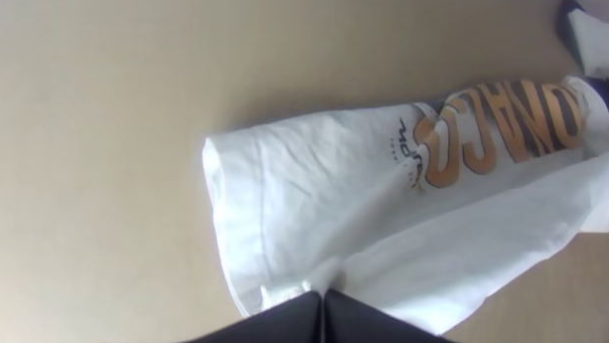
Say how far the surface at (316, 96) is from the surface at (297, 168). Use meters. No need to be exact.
Around 0.08 meters, point to point.
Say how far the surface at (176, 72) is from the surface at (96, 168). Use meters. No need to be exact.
Around 0.10 meters, point to point.
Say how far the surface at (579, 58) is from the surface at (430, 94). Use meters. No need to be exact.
Around 0.45 meters, point to point.
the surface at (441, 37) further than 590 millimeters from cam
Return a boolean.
False
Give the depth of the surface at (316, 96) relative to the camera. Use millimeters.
About 295 millimeters from the camera.
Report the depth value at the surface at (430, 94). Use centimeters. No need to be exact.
Around 33 centimeters.
